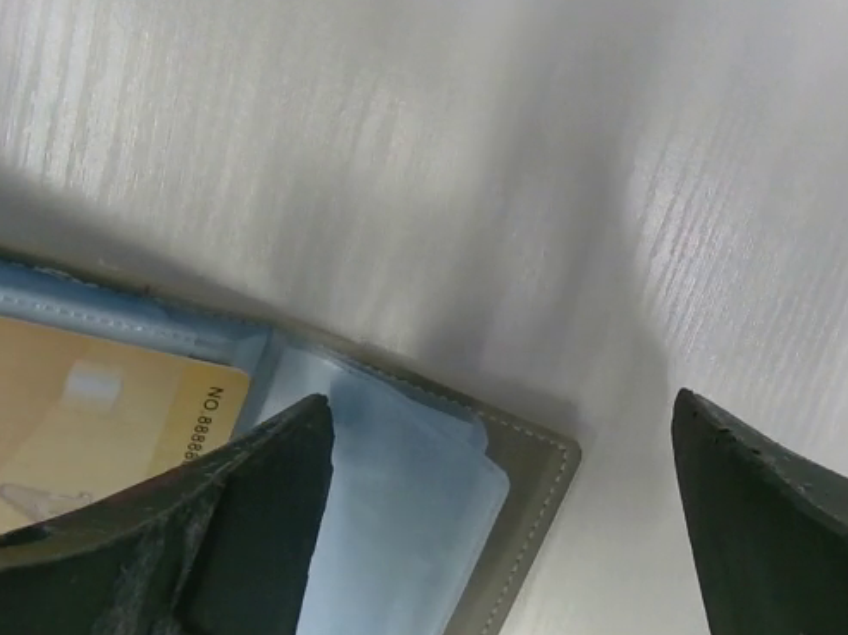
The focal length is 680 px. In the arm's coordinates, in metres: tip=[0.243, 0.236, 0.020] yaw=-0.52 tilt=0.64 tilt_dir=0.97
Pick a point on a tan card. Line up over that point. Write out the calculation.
Tan card: at (93, 415)
Where the gripper would land: (504, 394)
Gap right in the image ≈ -0.083 m
Gap up in the image ≈ 0.003 m
Image right, in the arm's axes = (cos(yaw), sin(yaw)) = (cos(-0.52), sin(-0.52)) = (0.868, -0.497)
Image up, in the arm's axes = (-sin(yaw), cos(yaw)) = (0.497, 0.868)
Move = gap right * image right + gap up * image up = -0.083 * (0.868, -0.497) + 0.003 * (0.497, 0.868) = (-0.071, 0.044) m
Target = tip + move = (0.243, 0.236) + (-0.071, 0.044) = (0.172, 0.280) m
Distance to move = sqrt((-0.071)^2 + 0.044^2) = 0.084 m
Lined up already (within 0.02 m)? 0.084 >= 0.02, so no
